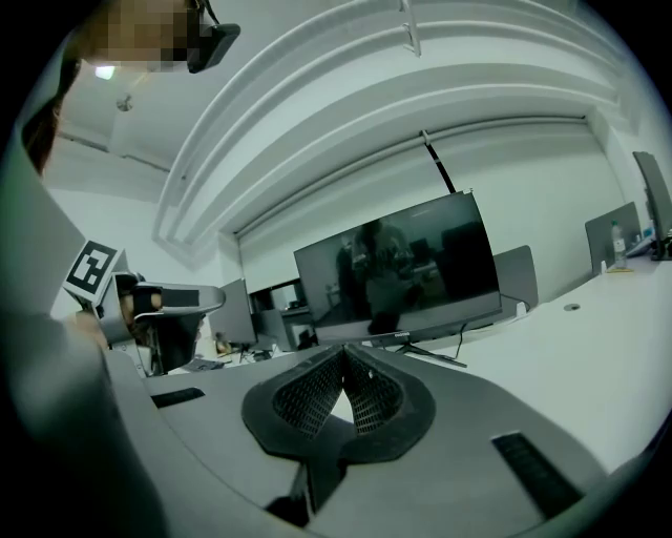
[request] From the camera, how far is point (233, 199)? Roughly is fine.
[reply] 109 cm
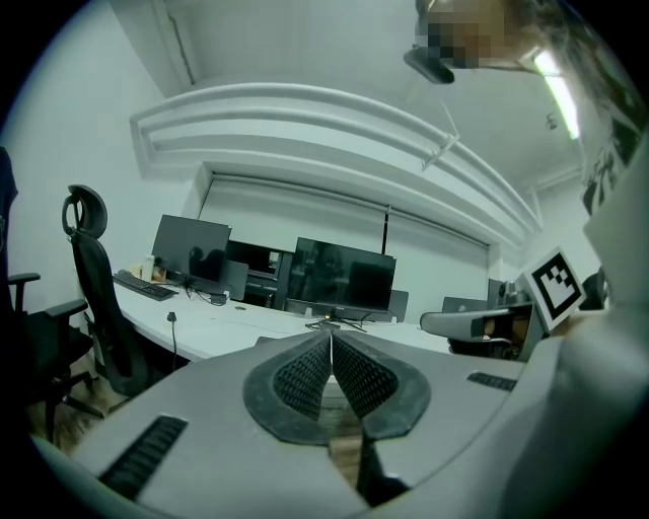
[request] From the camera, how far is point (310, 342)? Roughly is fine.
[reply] 9 cm
